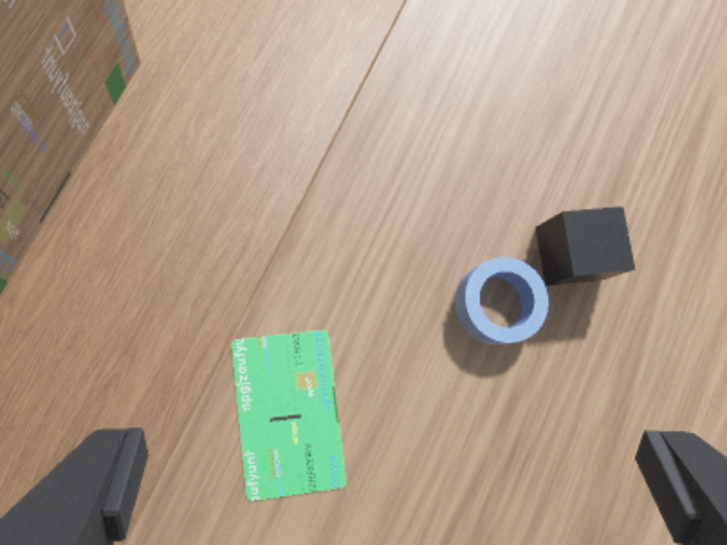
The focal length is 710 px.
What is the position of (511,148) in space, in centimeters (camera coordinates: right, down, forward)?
(9.0, -7.6, 43.9)

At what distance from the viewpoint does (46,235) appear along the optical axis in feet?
3.374

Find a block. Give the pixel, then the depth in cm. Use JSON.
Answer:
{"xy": [585, 246], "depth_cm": 39.7}

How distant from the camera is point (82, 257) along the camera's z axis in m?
1.033

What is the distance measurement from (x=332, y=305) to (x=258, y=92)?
800 millimetres

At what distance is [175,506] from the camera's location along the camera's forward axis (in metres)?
0.369

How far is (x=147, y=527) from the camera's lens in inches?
14.36

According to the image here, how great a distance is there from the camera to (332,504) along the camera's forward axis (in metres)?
0.384

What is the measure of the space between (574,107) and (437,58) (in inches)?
3.60

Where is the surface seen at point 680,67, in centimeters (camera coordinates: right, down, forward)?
(20.5, -13.2, 47.1)

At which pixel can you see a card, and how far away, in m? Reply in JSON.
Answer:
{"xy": [287, 414], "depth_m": 0.387}

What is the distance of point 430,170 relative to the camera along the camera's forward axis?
42.7 cm

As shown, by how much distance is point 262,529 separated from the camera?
375mm

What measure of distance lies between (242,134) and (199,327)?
0.311 meters

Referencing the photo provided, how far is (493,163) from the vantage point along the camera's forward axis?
436 millimetres
